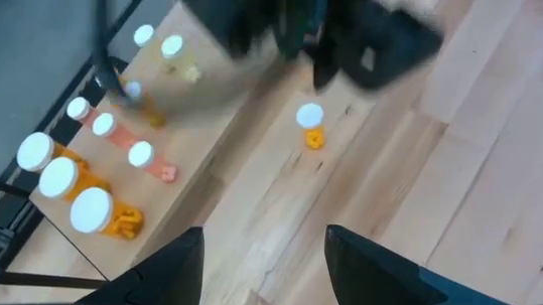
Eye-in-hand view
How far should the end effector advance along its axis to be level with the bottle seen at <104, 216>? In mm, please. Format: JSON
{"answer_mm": 182}
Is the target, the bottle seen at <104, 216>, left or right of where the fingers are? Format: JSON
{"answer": "left"}
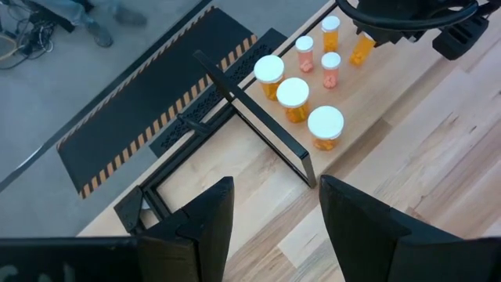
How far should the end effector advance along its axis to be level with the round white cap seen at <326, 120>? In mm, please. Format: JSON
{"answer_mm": 223}
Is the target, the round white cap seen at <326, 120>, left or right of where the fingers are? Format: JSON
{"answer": "right"}
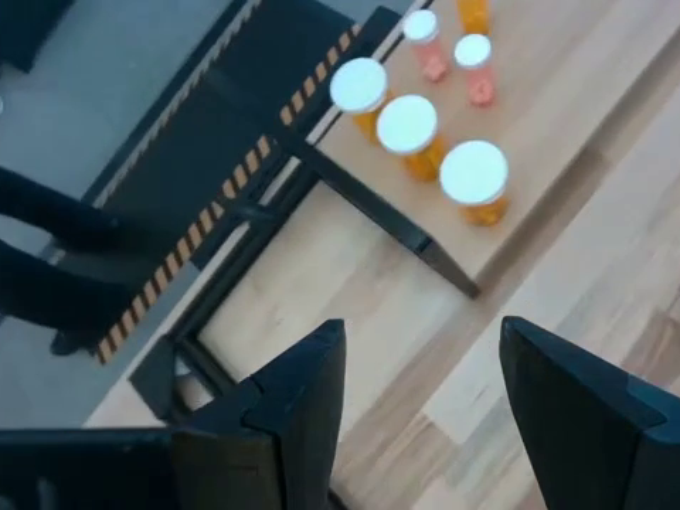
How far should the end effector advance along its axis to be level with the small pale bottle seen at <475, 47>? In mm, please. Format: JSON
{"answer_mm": 271}
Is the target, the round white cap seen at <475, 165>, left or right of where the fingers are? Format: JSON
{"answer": "right"}
